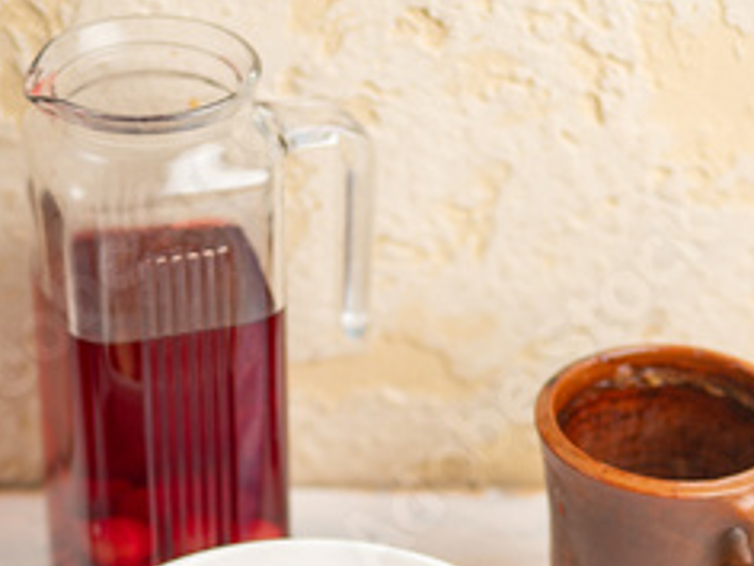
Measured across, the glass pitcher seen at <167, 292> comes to 121 millimetres.
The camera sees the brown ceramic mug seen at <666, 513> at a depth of 1006 millimetres.
